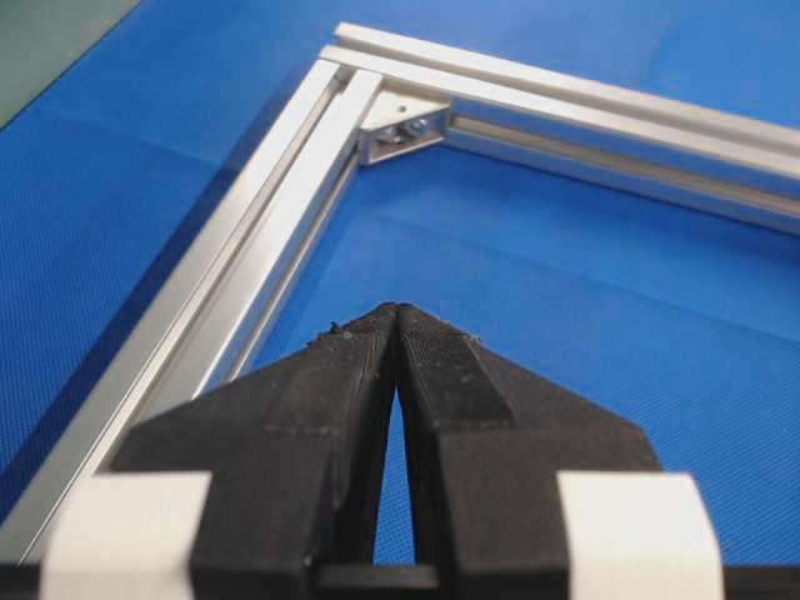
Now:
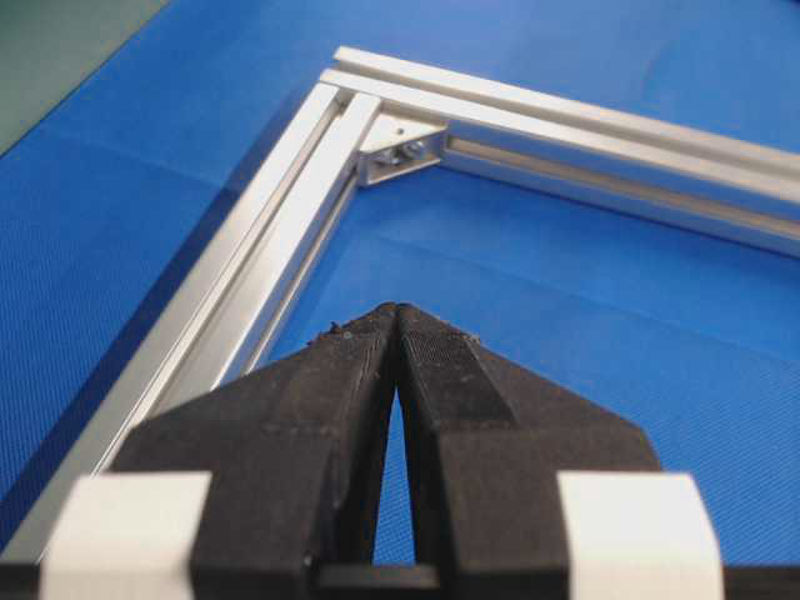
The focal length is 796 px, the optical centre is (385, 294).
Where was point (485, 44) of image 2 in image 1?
[489, 22]
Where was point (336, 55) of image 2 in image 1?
[337, 32]
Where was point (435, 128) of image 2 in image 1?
[438, 105]
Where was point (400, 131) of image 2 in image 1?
[402, 109]
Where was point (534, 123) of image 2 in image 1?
[539, 100]
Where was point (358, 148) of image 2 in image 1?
[358, 126]
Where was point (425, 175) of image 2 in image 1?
[428, 154]
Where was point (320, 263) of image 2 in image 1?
[321, 243]
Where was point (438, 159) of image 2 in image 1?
[441, 137]
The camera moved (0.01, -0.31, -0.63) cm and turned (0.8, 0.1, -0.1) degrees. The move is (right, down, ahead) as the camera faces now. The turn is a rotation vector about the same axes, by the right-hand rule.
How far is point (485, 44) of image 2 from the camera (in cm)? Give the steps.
In image 1: (489, 22)
Lens distortion: small
Corrected for the turn = (489, 22) rotated by (-0.8, -0.1, 0.1) degrees = (488, 35)
Shift in y = 35 - 44 = -9 px, too small to triangulate
Depth ~ 42.5 cm
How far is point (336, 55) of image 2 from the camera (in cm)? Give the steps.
In image 1: (337, 32)
Lens distortion: small
Corrected for the turn = (337, 32) rotated by (-0.8, -0.1, 0.1) degrees = (336, 44)
Shift in y = 44 - 55 = -11 px
Pixels from centre = 44 - 294 = -250 px
Depth = (focal length * move down - pixels from centre * move ahead) / shift = (796 * (-0.31) - (-250) * (-0.63)) / (-11) = (-246.76 - 157.5) / (-11) = -404.26 / (-11) = 36.8 cm
